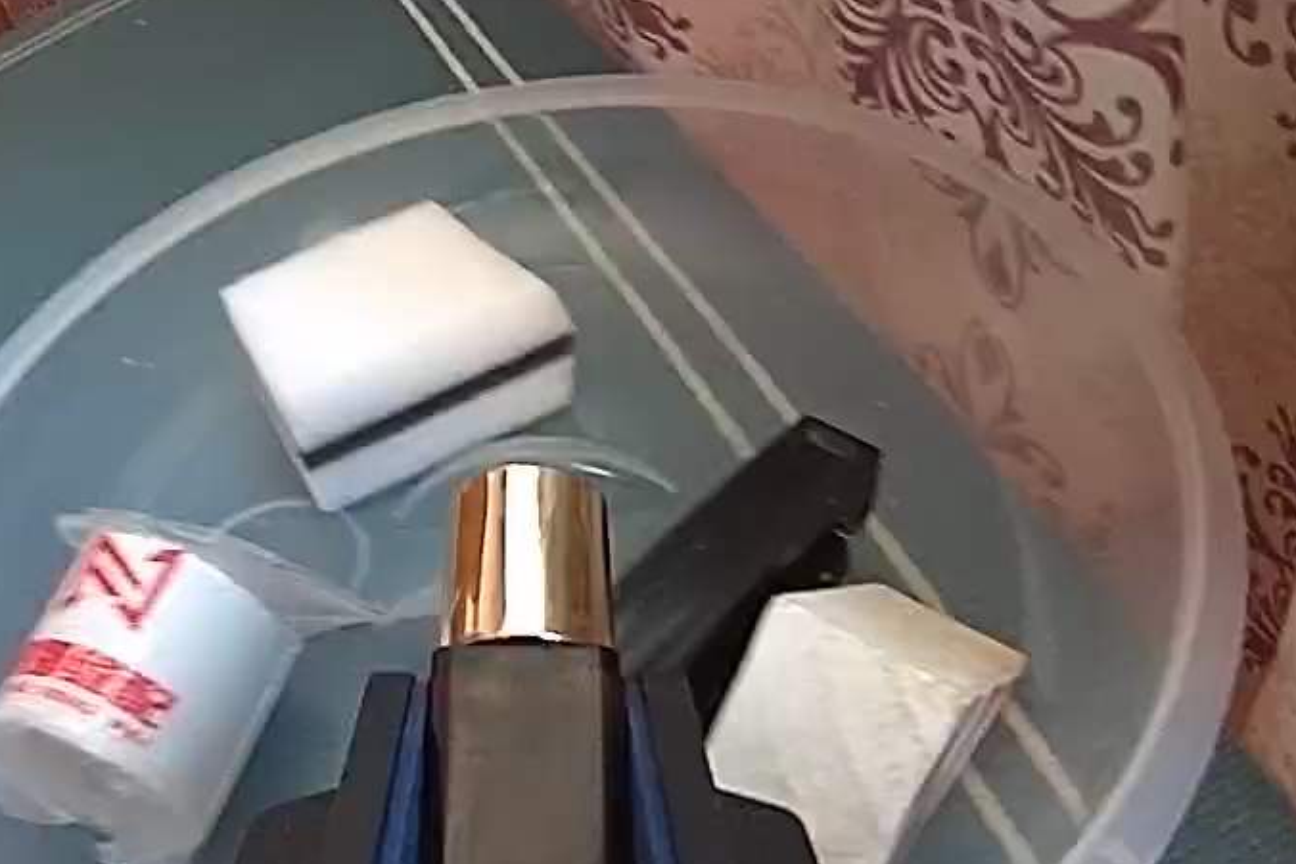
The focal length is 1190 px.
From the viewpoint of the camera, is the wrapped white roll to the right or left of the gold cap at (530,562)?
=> left
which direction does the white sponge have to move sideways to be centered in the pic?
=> right
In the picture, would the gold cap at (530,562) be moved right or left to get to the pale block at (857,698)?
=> right
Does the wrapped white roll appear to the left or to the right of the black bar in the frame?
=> left
